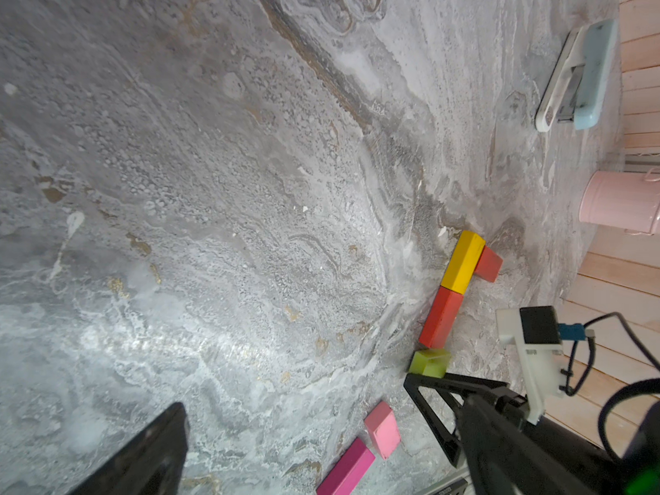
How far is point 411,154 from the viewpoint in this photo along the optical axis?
0.22m

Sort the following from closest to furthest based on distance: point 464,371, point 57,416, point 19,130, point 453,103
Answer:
point 19,130
point 57,416
point 453,103
point 464,371

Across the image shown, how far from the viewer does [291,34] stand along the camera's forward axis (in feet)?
0.46

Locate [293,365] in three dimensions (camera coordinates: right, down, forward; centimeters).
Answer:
(-2.7, 8.0, 19.9)

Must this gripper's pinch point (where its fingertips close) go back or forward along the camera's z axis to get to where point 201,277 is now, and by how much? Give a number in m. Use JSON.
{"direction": "forward", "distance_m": 0.051}

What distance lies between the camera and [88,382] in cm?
12.6

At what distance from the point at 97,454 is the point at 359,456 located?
0.21m

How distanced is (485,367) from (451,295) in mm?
250

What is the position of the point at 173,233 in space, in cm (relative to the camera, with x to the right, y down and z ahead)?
(-7.5, -0.6, 13.2)

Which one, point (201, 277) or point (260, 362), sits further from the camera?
point (260, 362)

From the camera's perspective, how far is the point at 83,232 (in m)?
0.11

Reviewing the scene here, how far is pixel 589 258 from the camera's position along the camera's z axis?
678 millimetres

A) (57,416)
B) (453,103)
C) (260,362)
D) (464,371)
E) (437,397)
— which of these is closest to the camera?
(57,416)

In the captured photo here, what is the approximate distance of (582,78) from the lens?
11.62 inches

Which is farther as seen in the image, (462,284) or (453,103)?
(462,284)

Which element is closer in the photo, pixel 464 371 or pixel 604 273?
pixel 464 371

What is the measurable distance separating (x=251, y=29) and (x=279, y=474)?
0.926 feet

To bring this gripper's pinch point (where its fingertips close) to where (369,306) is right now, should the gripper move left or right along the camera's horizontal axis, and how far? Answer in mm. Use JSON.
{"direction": "right", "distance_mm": 34}

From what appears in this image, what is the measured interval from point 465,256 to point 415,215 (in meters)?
0.09

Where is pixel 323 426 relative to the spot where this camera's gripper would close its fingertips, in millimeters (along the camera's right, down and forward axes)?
(-4, 93, 144)

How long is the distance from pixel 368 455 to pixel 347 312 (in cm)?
15.2

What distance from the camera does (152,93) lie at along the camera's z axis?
0.375 feet

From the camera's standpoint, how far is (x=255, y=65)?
0.442 ft

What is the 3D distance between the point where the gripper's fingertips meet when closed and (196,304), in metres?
0.09

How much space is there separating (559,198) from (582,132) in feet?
0.30

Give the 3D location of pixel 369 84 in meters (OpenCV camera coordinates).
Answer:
(0.024, -0.095, 0.176)

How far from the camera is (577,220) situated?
0.53 meters
